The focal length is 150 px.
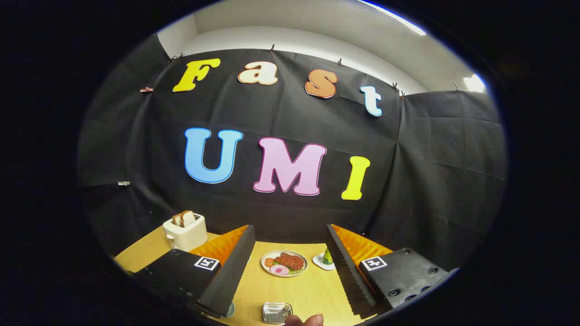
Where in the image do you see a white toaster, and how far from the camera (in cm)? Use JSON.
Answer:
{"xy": [186, 231], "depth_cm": 42.3}

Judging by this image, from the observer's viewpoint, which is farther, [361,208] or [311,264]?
[361,208]

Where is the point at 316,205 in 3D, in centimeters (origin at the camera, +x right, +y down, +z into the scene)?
(12.0, 22.9, 78.0)

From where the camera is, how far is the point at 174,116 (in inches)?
22.30

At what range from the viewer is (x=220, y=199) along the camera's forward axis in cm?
68.5

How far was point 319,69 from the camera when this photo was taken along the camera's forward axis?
665mm

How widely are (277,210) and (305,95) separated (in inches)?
27.83

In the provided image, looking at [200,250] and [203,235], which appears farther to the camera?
[203,235]

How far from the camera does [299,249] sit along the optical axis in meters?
0.664

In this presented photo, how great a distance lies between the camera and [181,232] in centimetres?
39.9

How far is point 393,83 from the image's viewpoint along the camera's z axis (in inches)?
31.22

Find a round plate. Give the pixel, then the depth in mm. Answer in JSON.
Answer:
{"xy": [284, 263], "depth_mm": 499}

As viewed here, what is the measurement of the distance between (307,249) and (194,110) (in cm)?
101.8

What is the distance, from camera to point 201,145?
2.058ft

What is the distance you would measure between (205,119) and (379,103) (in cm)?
103.1

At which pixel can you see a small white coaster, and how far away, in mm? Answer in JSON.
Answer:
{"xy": [318, 262], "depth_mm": 528}

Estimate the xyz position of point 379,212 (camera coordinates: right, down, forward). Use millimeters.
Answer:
(608, 353, 884)

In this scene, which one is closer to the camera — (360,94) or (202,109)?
(202,109)

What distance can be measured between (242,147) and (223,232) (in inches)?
22.27

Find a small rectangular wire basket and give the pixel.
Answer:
(277,313)

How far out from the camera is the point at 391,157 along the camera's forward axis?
0.840 metres
